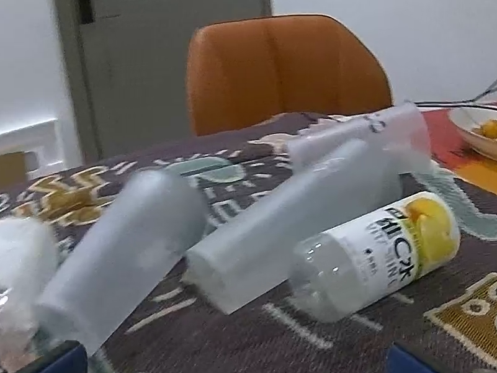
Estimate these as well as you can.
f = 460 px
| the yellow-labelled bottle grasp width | 0.06 m. |
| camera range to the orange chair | 0.95 m. |
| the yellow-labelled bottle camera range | 0.30 m. |
